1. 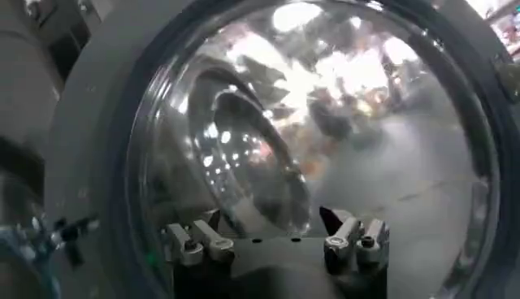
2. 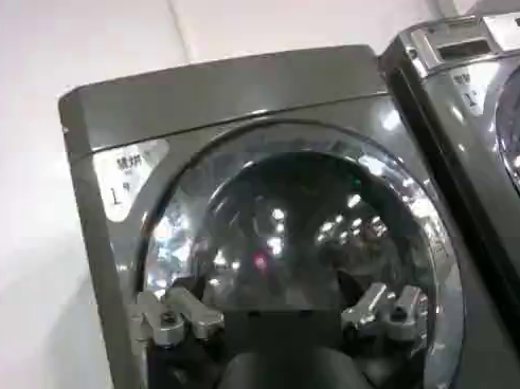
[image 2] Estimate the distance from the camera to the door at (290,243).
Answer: About 611 millimetres
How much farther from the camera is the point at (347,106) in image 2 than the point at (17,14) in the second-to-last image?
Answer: 356 millimetres
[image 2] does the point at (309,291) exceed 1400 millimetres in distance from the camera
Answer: No
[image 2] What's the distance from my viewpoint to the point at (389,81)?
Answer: About 838 millimetres
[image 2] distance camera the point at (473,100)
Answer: About 789 millimetres
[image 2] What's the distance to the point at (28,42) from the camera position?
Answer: About 1379 millimetres
